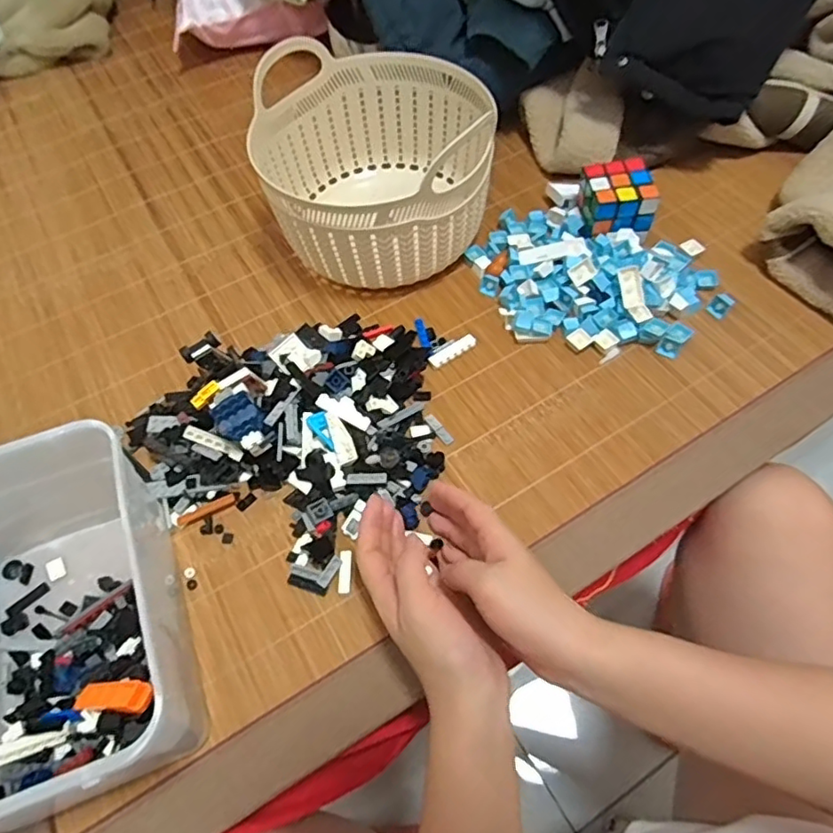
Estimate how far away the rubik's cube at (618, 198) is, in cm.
59.1
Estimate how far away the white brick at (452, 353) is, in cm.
54.4
